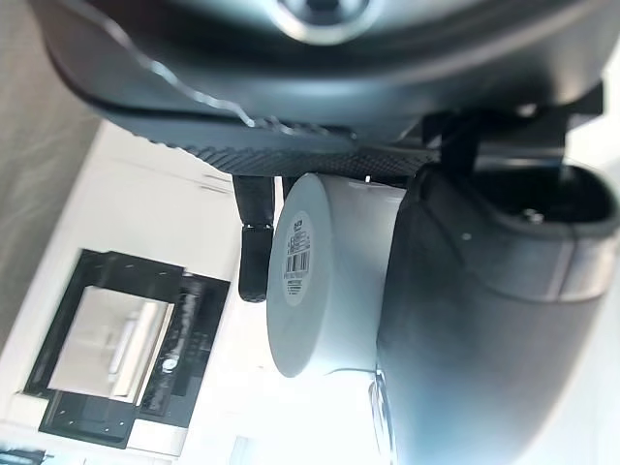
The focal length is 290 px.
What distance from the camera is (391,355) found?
0.06 metres

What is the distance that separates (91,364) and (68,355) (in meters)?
0.07

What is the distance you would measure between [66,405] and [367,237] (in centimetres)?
115.5

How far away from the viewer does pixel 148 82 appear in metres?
0.05

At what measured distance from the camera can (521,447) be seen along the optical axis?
50mm

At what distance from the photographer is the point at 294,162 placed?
8.5cm

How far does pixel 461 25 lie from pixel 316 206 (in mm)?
51

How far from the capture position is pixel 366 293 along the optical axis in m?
0.07

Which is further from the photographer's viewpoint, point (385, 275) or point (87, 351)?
point (87, 351)

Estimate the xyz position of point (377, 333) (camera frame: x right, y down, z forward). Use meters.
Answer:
(0.013, 0.020, 0.067)

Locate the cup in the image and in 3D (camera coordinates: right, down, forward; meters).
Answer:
(324,280), at (0.000, 0.008, 0.070)

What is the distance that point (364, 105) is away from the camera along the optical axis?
4.7cm

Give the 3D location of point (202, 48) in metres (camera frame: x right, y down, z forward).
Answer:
(-0.017, -0.028, 0.041)

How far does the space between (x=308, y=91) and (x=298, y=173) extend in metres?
0.05

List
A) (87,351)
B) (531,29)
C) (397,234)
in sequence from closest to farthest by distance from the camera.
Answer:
(531,29) → (397,234) → (87,351)

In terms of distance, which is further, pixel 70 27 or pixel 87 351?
pixel 87 351

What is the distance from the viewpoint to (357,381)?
0.230 ft

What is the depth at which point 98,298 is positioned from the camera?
2.865 ft
